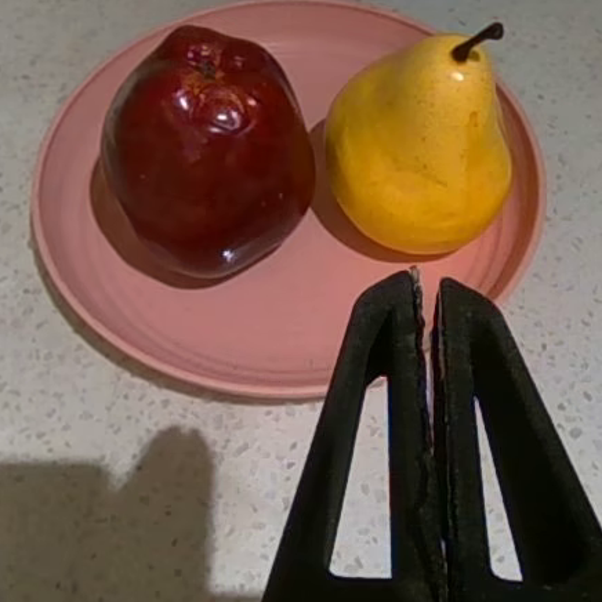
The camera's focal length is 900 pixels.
(1) Which image half, left or right, should the arm drop a lid in so it is on the other side from the red apple?
Solution: right
(2) To keep the red apple from colliding with the yellow pear, which sideways direction in the image should it not be moved, right or left?
Solution: right
